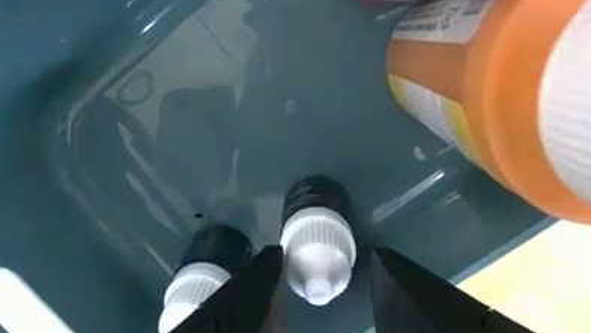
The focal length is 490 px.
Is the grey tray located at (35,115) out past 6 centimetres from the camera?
Yes
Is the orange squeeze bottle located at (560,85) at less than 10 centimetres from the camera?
Yes
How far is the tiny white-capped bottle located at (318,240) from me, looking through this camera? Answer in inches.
Roughly 4.2 inches from the viewpoint.
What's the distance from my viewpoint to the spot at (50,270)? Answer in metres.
I'd say 0.123 metres.
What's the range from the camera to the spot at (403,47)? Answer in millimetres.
It's roughly 109 millimetres from the lens.
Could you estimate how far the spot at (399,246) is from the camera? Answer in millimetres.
Roughly 131 millimetres from the viewpoint.
